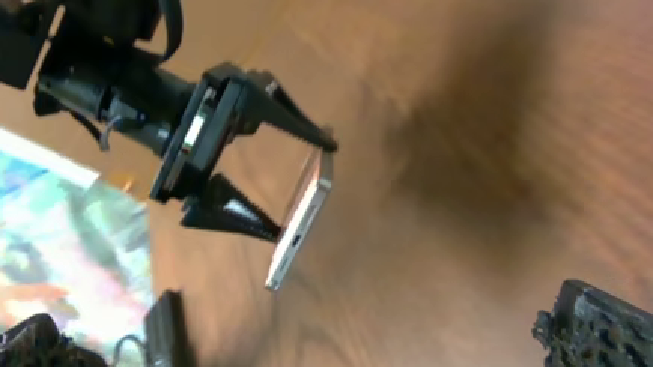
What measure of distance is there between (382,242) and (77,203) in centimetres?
76.0

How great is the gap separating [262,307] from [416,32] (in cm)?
34.0

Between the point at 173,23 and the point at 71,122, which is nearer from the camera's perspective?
the point at 173,23

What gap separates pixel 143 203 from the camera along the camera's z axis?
0.993 meters

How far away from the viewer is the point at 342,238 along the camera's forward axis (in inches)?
18.84

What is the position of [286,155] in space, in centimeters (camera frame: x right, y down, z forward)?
(-5.2, -3.6, 62.1)

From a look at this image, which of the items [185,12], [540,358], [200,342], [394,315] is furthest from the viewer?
[185,12]

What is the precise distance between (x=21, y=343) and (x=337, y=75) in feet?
1.852

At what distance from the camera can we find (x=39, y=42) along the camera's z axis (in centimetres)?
28.3

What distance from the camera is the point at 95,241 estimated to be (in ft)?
3.309

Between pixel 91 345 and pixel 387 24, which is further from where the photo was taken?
pixel 91 345

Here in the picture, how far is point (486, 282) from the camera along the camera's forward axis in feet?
1.150

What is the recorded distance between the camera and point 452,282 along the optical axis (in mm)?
370

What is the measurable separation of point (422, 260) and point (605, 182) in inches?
5.56

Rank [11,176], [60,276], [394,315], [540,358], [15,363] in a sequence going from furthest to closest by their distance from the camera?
[60,276] → [11,176] → [394,315] → [540,358] → [15,363]

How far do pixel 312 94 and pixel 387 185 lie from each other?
228mm

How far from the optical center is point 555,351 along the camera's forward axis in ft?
0.321

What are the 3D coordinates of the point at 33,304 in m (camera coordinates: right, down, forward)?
(-0.643, 0.267, 1.034)

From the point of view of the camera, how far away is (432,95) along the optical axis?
47.3 centimetres

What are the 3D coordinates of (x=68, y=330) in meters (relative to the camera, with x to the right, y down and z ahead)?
(-0.593, 0.337, 1.091)

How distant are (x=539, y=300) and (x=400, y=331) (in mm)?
108

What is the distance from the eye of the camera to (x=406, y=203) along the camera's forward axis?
436mm

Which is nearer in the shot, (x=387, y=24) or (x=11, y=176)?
(x=387, y=24)
